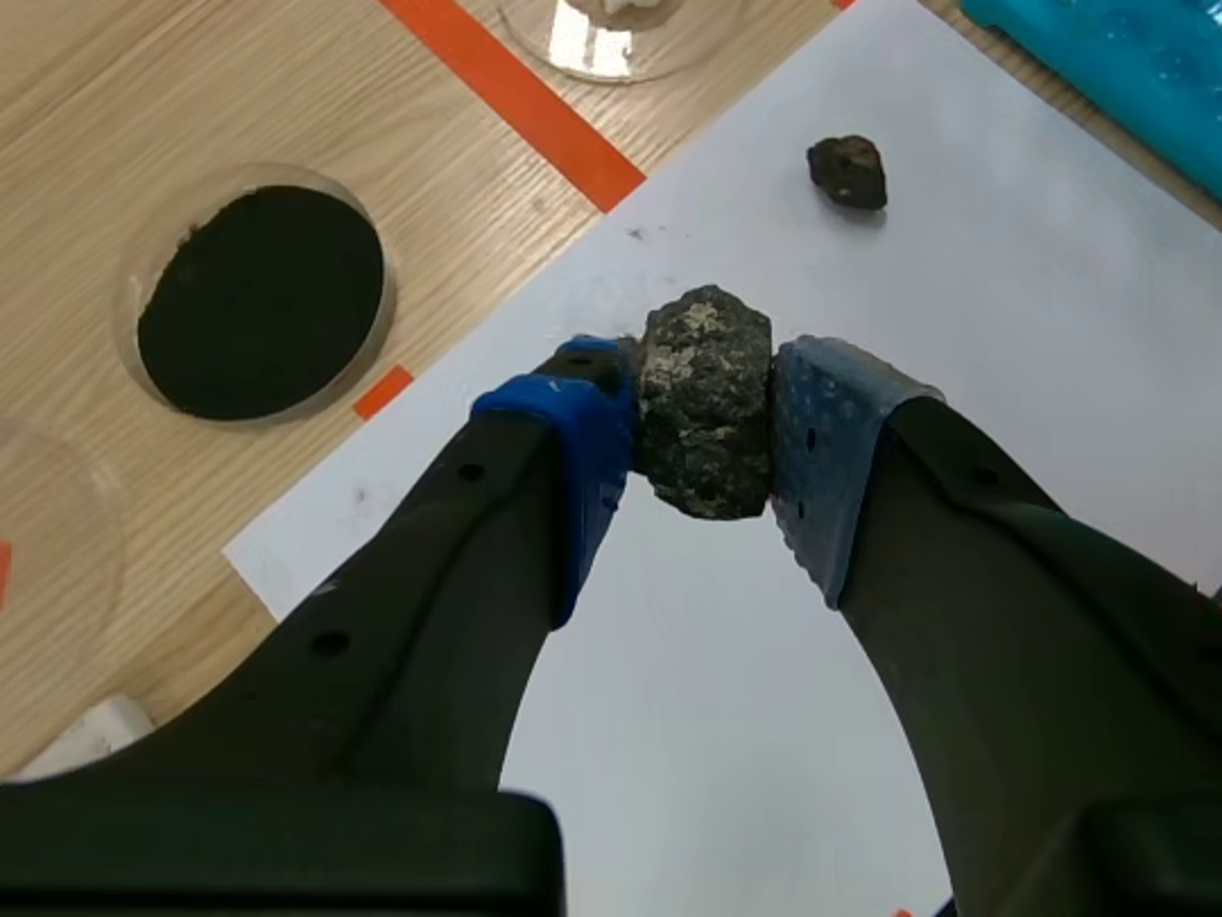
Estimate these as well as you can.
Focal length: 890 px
Held at the same distance in front of a wrist camera, which would block more of the view, the petri dish at (x=555, y=16) or the dark mineral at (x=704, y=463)?

the petri dish

Which would you need a smaller bag to carry, the petri dish at (x=555, y=16) or the dark mineral?

the dark mineral

